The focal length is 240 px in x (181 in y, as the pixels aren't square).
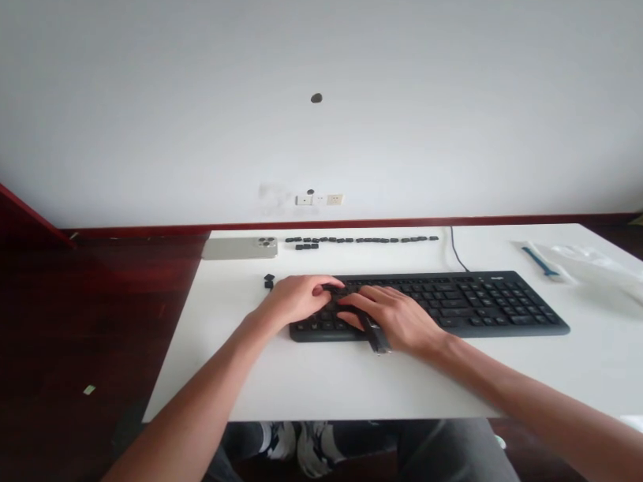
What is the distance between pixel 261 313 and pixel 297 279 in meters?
0.09

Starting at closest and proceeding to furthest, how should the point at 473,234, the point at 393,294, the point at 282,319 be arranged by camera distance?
the point at 282,319, the point at 393,294, the point at 473,234

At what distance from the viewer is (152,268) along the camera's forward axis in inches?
55.42

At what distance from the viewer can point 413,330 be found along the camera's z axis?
0.34 metres

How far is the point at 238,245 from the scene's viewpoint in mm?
522

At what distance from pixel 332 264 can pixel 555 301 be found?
1.271ft

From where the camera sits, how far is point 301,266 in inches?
19.41

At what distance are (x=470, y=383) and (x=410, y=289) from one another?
0.18 meters

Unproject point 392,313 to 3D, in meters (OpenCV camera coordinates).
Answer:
(0.094, 0.132, 0.348)

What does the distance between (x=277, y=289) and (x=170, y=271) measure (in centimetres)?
140.6

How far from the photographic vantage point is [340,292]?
0.42 metres

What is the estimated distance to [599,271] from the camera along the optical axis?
0.55 metres

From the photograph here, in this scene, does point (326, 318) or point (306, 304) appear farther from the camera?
point (326, 318)

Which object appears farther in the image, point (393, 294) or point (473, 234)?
point (473, 234)

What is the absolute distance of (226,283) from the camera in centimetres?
43.5

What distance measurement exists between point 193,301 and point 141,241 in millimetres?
1580

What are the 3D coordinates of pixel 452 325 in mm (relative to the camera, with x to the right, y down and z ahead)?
(198, 174, 407)

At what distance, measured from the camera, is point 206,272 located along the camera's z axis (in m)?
0.46

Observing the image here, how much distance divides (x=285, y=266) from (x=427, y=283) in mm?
263

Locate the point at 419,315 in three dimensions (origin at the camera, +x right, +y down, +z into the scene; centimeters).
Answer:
(13.2, 13.7, 35.9)

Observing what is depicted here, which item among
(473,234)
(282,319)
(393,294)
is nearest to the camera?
(282,319)

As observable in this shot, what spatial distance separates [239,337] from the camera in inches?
11.43

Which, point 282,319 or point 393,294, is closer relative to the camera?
point 282,319
